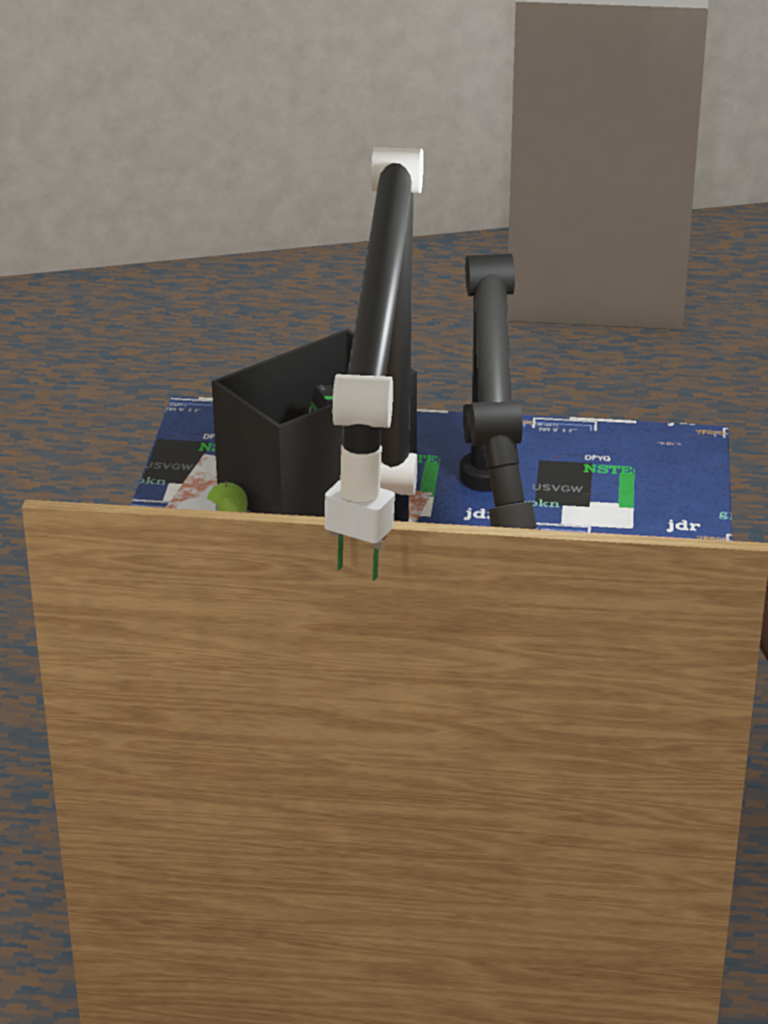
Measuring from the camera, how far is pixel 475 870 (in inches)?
139.67

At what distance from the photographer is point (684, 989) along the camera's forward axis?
3.642 meters

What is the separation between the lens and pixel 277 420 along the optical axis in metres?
4.018

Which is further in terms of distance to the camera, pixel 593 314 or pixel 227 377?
pixel 593 314

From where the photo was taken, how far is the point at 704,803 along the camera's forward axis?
134.60 inches

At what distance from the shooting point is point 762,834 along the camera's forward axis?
4.487 metres

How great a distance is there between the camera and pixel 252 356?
20.043 ft

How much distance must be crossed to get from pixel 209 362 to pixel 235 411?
2.252 metres

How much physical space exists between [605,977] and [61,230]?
3.484m

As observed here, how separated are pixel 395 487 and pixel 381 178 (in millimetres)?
543

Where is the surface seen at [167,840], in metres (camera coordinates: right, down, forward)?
(-0.349, 0.529, 3.585)

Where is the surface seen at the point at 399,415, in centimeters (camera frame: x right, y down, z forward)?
(2.6, -16.0, 369.4)

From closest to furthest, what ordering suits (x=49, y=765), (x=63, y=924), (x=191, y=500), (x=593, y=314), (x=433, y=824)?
(x=433, y=824) → (x=191, y=500) → (x=63, y=924) → (x=49, y=765) → (x=593, y=314)

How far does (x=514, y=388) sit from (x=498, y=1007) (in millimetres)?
2533

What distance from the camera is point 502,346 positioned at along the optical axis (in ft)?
12.060

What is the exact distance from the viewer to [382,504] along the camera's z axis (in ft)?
10.241

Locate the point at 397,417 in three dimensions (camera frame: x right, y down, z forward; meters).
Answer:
(0.022, -0.157, 3.694)

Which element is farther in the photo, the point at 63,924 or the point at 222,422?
the point at 63,924

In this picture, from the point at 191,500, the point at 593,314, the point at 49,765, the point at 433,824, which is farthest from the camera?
the point at 593,314

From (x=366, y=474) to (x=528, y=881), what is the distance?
824 millimetres

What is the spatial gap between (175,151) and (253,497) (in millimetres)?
2715

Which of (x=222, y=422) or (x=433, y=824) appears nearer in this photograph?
(x=433, y=824)

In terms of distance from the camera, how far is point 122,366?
6067 millimetres
